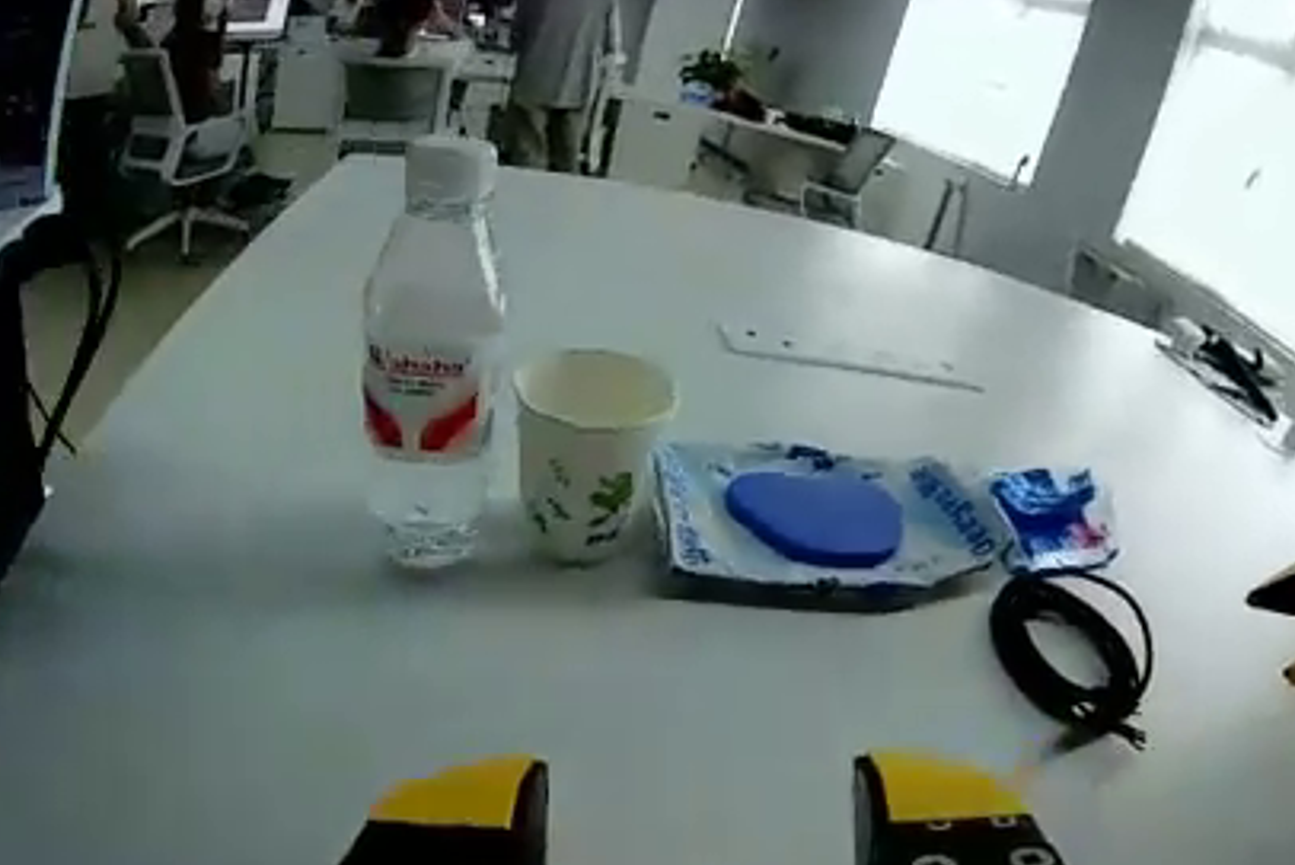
### Is the paper cup less wide than 8 cm?
yes

### To bring the small blue wrapper to the blue disc, should the robot move it toward the left or the right side of the image?
left

### Going by the photo, to move the small blue wrapper to where the paper cup is, would you go right or left?
left

### To get the paper cup over to the small blue wrapper, would it have to move closer to the camera or farther from the camera?
farther

